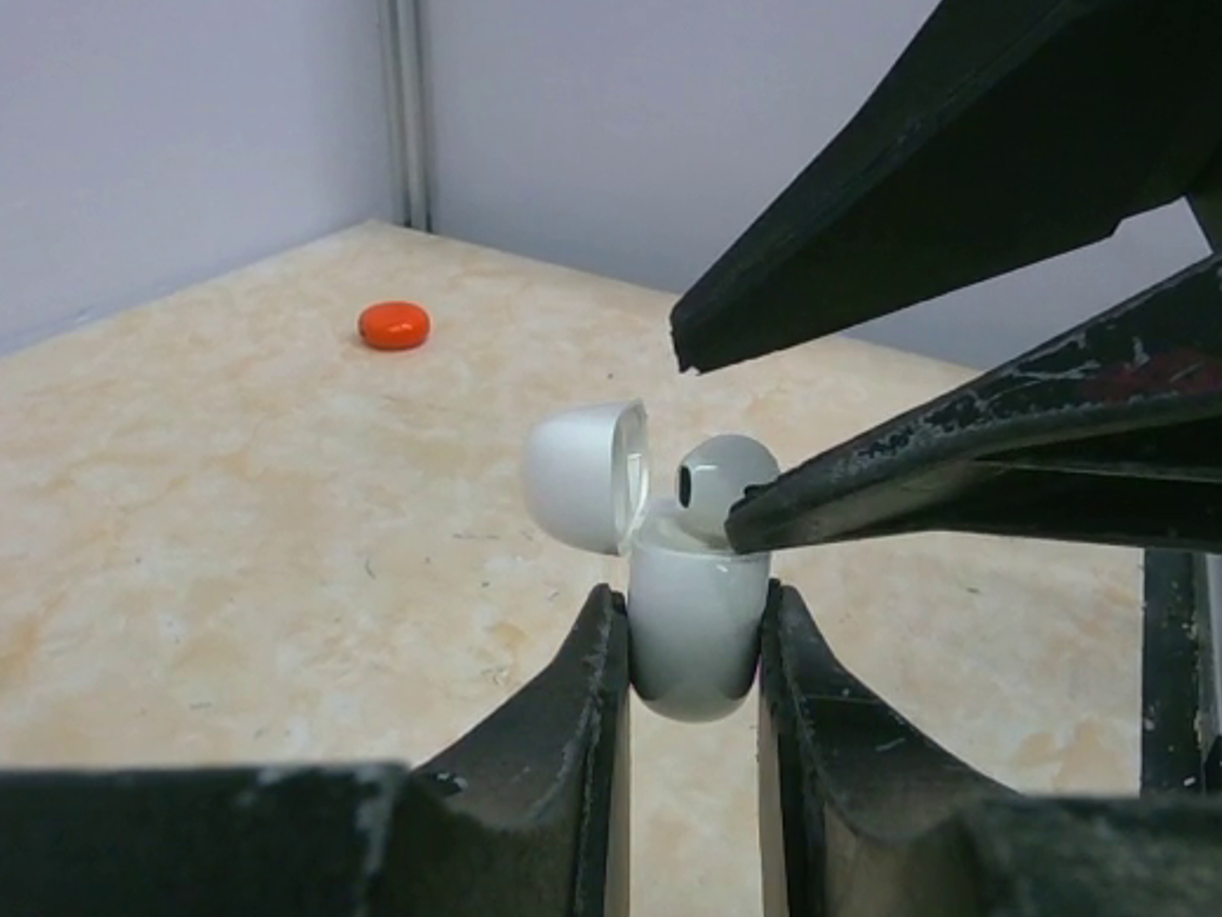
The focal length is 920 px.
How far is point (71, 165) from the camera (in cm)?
60.3
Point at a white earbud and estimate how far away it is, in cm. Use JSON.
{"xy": [727, 464], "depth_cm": 13.7}
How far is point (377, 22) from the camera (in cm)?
80.9
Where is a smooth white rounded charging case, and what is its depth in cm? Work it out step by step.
Location: (696, 596)
Edges: (574, 410), (745, 694)
Apparent size = sqrt((745 - 574)**2 + (694 - 410)**2) = 332 px
True size ~ 4.7 cm
Depth = focal length * true size / apparent size = 920 * 4.7 / 332 = 13.0 cm
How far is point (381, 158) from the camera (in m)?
0.870
